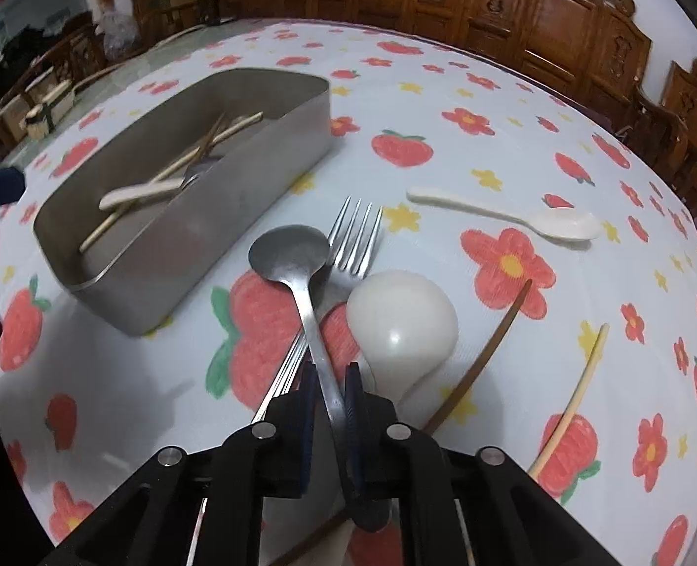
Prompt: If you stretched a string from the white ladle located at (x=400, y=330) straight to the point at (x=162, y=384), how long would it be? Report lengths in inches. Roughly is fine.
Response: 5 inches

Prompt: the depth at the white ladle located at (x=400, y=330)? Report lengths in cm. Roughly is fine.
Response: 13 centimeters

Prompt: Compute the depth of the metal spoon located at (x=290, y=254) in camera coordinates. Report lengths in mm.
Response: 156 millimeters

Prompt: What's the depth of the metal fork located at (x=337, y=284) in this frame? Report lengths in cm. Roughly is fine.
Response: 16 centimeters

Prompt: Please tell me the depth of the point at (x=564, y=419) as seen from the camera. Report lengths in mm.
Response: 121 millimeters

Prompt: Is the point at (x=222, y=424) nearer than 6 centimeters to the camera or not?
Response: No

